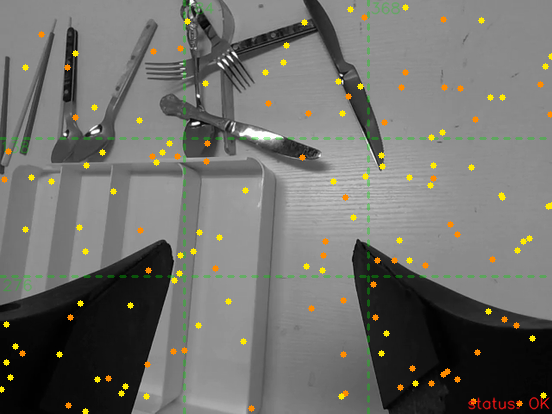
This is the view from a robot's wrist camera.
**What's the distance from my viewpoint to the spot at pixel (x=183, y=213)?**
approx. 36.6 centimeters

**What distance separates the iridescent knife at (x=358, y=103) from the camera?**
approx. 35.7 centimeters

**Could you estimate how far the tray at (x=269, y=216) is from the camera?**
approx. 36.1 centimeters

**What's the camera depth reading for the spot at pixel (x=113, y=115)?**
approx. 44.7 centimeters

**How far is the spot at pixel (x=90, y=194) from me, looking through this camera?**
approx. 44.3 centimeters

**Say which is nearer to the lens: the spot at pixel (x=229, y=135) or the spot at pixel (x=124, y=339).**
the spot at pixel (x=124, y=339)

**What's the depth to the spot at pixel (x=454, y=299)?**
approx. 8.5 centimeters

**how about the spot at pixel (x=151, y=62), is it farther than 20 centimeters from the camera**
yep

